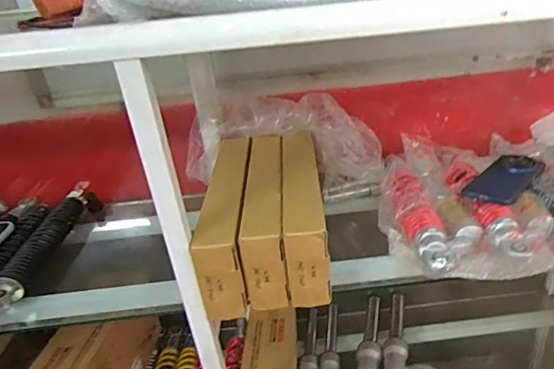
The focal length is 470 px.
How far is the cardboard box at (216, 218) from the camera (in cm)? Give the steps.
Edge pixels: (224, 139), (219, 322)
Real span parallel to the image plane ≈ 28.6 cm
Apparent span = √((224 - 219)² + (322 - 139)²) = 183 px
Depth = focal length × real span / apparent span = 470 × 28.6 / 183 = 73.5 cm
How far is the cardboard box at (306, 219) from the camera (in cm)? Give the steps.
Edge pixels: (293, 133), (313, 307)
Real span parallel to the image plane ≈ 27.4 cm
Apparent span = √((313 - 293)² + (307 - 133)²) = 175 px
Depth = focal length × real span / apparent span = 470 × 27.4 / 175 = 73.6 cm
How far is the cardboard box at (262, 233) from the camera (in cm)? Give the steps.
Edge pixels: (256, 136), (265, 310)
Real span parallel to the image plane ≈ 27.6 cm
Apparent span = √((265 - 256)² + (310 - 136)²) = 174 px
Depth = focal length × real span / apparent span = 470 × 27.6 / 174 = 74.6 cm
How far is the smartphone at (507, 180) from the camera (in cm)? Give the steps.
Edge pixels: (461, 194), (544, 165)
Real span parallel to the image plane ≈ 14.1 cm
Apparent span = √((544 - 461)² + (194 - 165)²) = 88 px
Depth = focal length × real span / apparent span = 470 × 14.1 / 88 = 75.3 cm
